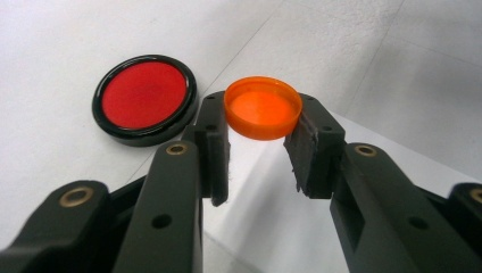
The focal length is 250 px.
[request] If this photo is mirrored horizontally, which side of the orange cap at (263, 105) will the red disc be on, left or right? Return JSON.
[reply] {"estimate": "right"}
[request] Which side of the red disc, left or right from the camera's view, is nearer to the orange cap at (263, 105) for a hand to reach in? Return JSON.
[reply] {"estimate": "right"}
